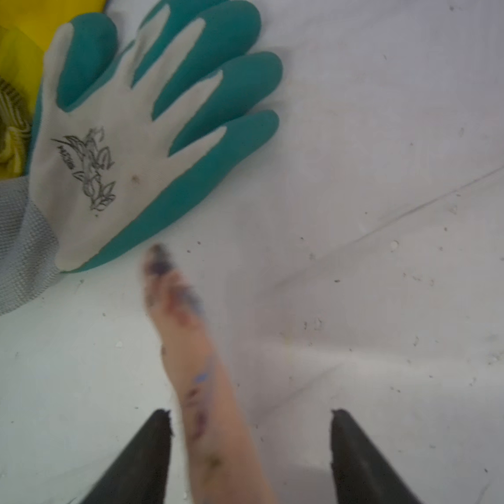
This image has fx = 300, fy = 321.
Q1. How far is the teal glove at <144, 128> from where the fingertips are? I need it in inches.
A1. 5.5 in

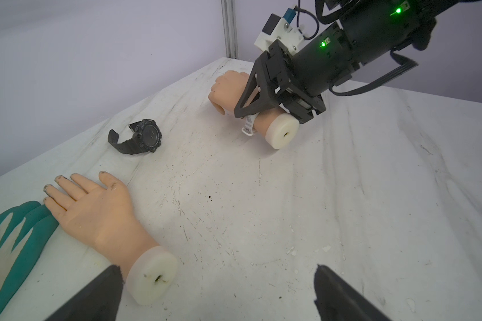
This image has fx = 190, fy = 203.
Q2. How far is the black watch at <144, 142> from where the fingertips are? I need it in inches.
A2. 11.7 in

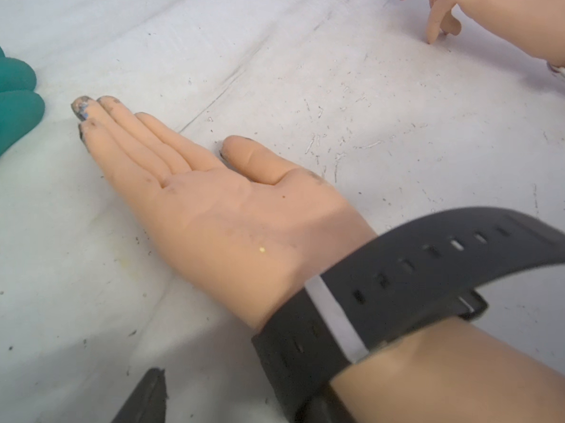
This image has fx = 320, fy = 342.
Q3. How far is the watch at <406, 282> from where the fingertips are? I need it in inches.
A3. 2.2 in

